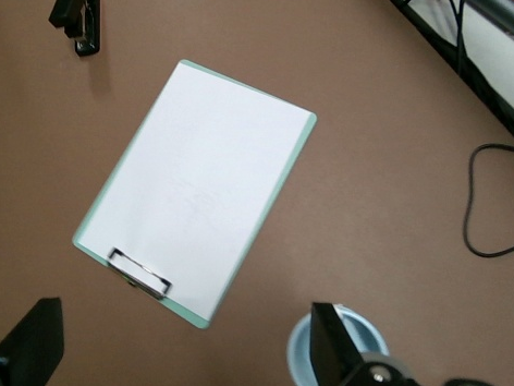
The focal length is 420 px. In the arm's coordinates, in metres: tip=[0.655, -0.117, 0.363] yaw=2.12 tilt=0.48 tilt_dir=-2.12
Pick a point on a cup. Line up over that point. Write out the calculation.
Cup: pixel (302, 366)
Going straight down, the gripper lands at: (278, 297)
Error right in the picture ≈ 0.027 m
Error up in the picture ≈ -0.066 m
Picture right, in the arm's axes = (cos(yaw), sin(yaw)) = (cos(2.12), sin(2.12)) = (-0.522, 0.853)
Picture up, in the arm's axes = (-sin(yaw), cos(yaw)) = (-0.853, -0.522)
Move = error right × picture right + error up × picture up = 0.027 × (-0.522, 0.853) + (-0.066) × (-0.853, -0.522) = (0.042, 0.057) m
Goal = tip + move = (0.655, -0.117) + (0.042, 0.057) = (0.697, -0.060) m
Distance to move = √(0.042² + 0.057²) = 0.071 m
Lined up to begin with (within 0.02 m)? 0.071 ≥ 0.02, so no
